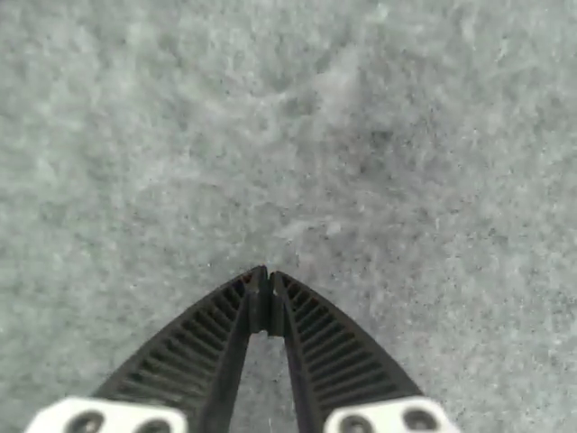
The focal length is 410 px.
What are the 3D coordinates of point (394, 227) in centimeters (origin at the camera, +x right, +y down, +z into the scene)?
(3.8, 0.6, 14.3)

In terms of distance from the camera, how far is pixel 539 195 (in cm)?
16.0

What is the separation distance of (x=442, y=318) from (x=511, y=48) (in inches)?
4.06

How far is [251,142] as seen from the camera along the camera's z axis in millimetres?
124

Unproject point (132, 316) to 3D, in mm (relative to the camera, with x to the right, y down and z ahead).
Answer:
(-42, 29, 115)

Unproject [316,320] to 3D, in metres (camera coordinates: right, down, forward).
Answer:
(0.008, 0.027, 0.103)

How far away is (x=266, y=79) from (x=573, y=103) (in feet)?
0.411

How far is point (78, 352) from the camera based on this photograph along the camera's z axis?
111 millimetres

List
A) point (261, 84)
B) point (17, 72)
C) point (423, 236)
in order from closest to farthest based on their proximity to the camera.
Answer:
point (17, 72)
point (261, 84)
point (423, 236)

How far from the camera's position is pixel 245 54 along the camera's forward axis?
0.122m

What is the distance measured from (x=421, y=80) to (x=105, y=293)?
0.397ft

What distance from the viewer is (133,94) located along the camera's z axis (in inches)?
4.43

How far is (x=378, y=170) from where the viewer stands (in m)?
0.139

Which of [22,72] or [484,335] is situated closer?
[22,72]

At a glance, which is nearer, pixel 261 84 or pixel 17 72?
pixel 17 72

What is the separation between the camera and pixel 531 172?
0.159m

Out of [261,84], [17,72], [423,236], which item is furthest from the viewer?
[423,236]

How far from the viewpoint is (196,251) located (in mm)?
120

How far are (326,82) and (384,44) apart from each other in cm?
2.5

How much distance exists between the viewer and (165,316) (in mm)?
117

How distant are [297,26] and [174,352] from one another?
0.098 meters

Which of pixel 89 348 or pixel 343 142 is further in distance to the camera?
pixel 343 142

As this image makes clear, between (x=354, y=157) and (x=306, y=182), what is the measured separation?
0.063 ft
